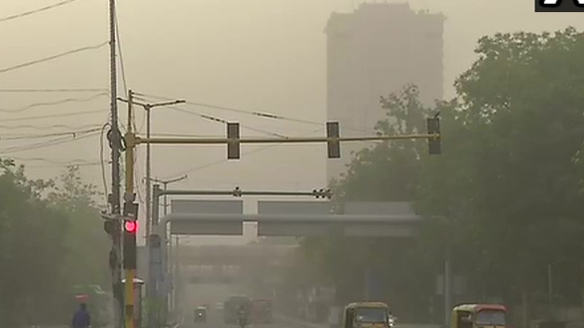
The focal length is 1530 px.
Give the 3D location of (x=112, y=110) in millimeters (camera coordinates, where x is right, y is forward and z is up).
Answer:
(-5109, 43456, 1518)

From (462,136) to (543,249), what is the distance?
30.6ft

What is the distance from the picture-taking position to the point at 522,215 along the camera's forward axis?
73.5 metres

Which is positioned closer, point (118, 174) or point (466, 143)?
point (118, 174)

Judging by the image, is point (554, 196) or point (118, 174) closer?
point (118, 174)

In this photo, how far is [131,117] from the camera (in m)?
50.3

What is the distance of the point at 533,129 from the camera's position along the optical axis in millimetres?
71223

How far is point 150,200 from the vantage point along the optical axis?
73.5 meters

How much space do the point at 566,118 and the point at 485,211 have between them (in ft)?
23.5

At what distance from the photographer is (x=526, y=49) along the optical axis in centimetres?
7778

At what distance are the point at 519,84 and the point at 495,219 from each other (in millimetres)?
6636

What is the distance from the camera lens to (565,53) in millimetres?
73813

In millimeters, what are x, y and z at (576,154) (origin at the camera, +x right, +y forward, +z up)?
(12015, 64857, 392)

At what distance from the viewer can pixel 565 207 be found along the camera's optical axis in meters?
72.1

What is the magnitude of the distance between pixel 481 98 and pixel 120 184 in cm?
3644

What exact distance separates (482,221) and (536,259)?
3324 mm

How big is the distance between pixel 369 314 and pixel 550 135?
26.5 m

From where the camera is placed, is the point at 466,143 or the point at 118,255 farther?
the point at 466,143

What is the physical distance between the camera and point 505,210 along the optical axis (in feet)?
242

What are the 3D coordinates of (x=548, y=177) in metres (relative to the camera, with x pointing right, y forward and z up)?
(11.97, 71.85, -0.61)

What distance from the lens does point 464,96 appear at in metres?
79.7
